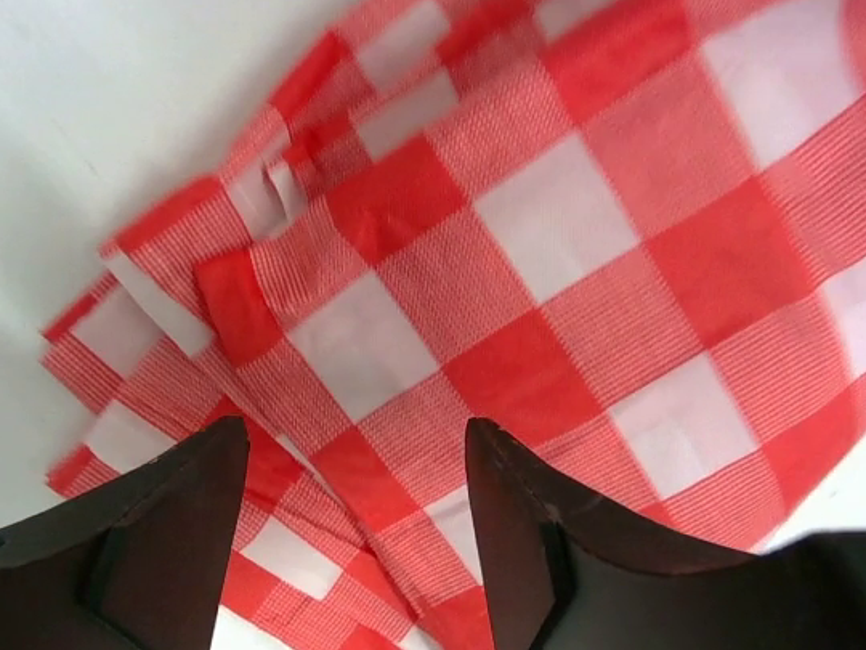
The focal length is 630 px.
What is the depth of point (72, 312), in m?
0.162
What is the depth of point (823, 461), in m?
0.169
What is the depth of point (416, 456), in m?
0.172
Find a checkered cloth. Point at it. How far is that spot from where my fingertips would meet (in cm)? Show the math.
Where the fingertips would meet: pixel (364, 432), depth ≈ 14.9 cm
Checkered cloth: pixel (582, 209), depth ≈ 14.7 cm
Ahead = object depth - fingertip depth = 14.7 - 14.9 = -0.2 cm
Right of the fingertips ≈ 5.1 cm
Down from the fingertips ≈ -5.2 cm
Distance = sqrt(ahead^2 + right^2 + down^2) = sqrt((-0.2)^2 + 5.1^2 + (-5.2)^2) = 7.3 cm
